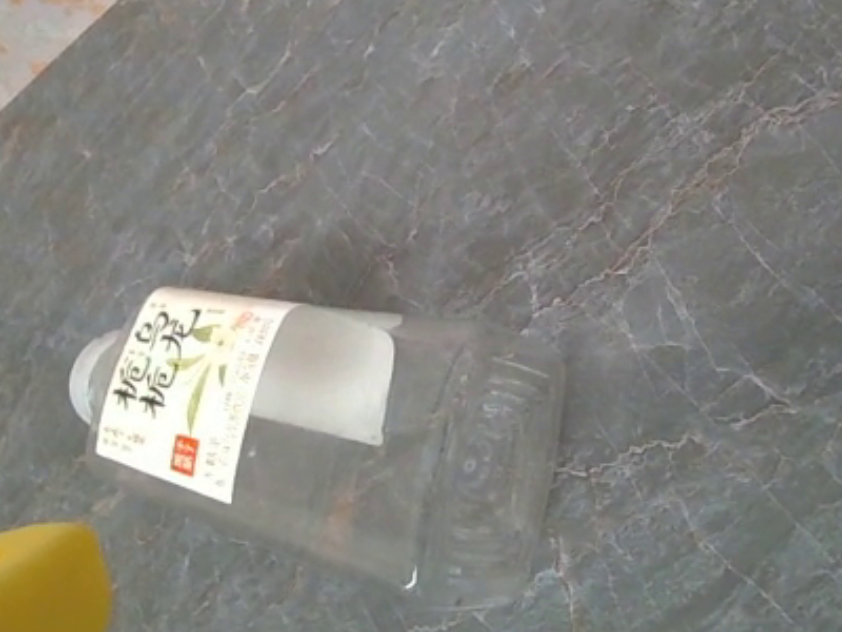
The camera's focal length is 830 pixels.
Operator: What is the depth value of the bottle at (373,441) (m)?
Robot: approx. 0.200 m
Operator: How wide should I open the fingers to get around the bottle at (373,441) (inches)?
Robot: approx. 2.4 in
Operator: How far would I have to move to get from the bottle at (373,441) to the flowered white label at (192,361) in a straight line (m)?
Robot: approx. 0.084 m
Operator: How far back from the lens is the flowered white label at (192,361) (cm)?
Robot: approx. 25.1 cm
